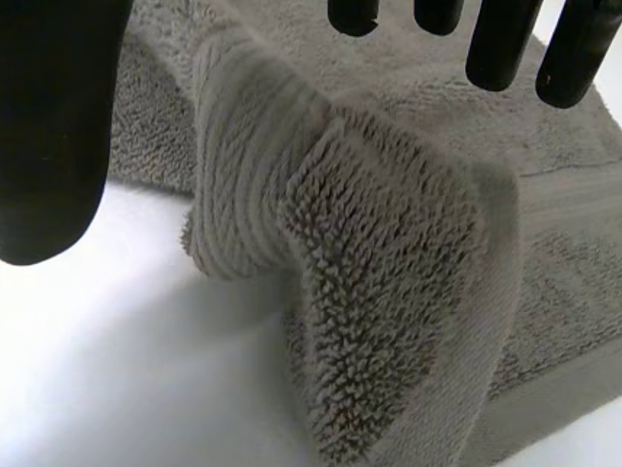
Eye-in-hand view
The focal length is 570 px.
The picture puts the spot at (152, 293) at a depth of eighteen centimetres.
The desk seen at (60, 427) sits fifteen centimetres from the camera.
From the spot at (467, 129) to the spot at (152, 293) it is seventeen centimetres.
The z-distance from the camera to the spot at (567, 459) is nineteen centimetres.
